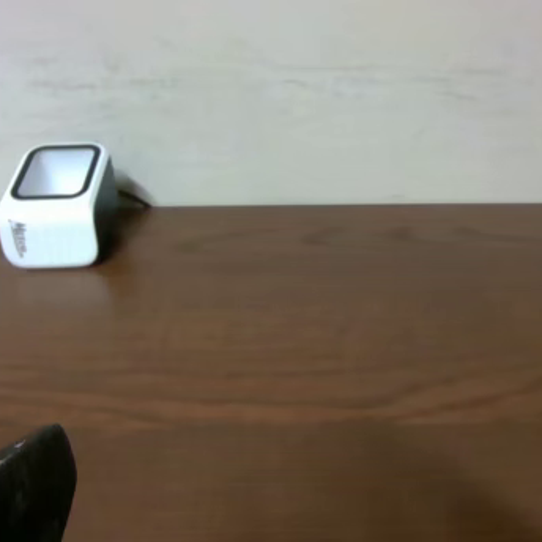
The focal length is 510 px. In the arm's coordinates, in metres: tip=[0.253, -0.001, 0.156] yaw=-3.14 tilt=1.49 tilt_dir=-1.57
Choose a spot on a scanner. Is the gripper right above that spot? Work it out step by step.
Scanner: at (55, 207)
Where the gripper would land: below the image
Error right in the image ≈ -0.245 m
Error up in the image ≈ 0.363 m
Image right, in the arm's axes = (cos(yaw), sin(yaw)) = (cos(-3.14), sin(-3.14)) = (-1.000, -0.002)
Image up, in the arm's axes = (-sin(yaw), cos(yaw)) = (0.002, -1.000)
Move = error right · image right + error up · image up = -0.245 · (-1.000, -0.002) + 0.363 · (0.002, -1.000) = (0.246, -0.363) m
New position = tip + move = (0.253, -0.001) + (0.246, -0.363) = (0.499, -0.364) m
Length of the move = √(0.246² + (-0.363)²) = 0.439 m
Lined up (within 0.02 m)? 0.439 ≥ 0.02, so no
